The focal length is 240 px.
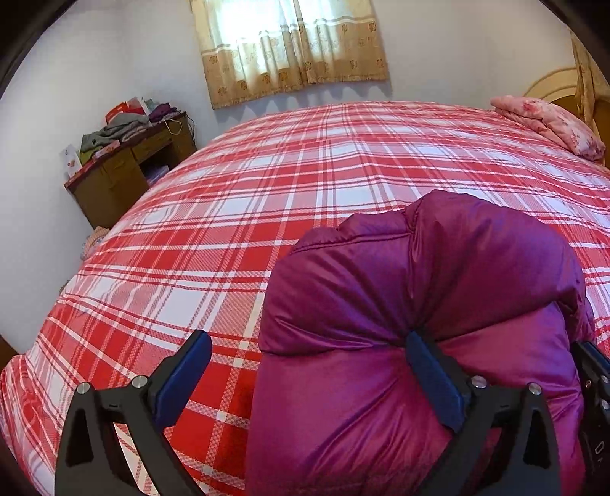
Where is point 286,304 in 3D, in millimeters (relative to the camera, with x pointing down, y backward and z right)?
(17, -98, -9)

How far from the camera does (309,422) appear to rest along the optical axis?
2.79 inches

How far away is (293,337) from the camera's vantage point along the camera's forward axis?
0.10 metres

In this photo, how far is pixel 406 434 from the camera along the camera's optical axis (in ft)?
0.21

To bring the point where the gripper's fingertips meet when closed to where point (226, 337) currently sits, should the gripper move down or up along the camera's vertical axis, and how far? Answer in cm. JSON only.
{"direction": "down", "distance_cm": 2.1}

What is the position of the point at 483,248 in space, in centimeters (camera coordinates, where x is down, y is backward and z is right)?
(-0.6, -7.5, 7.1)

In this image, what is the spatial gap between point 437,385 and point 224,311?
16.4 cm

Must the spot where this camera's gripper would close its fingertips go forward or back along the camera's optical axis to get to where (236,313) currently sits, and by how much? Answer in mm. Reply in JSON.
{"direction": "forward", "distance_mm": 49}

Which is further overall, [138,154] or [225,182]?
[138,154]

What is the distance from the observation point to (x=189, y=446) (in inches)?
4.03

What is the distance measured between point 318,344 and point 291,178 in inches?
11.55

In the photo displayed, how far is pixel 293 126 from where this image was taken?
2.098 feet

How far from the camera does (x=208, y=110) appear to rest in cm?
166.7

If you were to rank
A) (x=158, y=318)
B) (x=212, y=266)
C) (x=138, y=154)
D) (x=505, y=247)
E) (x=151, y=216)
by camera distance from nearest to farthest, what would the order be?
(x=505, y=247)
(x=158, y=318)
(x=212, y=266)
(x=151, y=216)
(x=138, y=154)

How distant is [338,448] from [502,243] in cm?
10.0

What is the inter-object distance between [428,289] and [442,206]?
3.8 cm

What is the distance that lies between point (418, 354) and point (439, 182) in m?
0.26

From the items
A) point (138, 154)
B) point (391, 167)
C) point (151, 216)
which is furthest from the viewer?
point (138, 154)

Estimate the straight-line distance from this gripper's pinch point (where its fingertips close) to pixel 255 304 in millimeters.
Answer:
67

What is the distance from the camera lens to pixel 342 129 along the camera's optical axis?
510 mm

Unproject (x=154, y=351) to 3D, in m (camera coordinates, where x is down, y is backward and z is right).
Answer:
(0.076, -0.161, -0.131)

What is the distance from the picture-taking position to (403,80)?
1.34 metres

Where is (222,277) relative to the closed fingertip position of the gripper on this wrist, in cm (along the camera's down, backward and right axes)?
(-2.1, -8.1, -7.9)

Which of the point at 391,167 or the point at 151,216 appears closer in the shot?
the point at 391,167

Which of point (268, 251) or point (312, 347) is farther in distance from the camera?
point (268, 251)

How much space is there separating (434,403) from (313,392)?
0.153 ft

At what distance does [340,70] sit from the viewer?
1.34 m
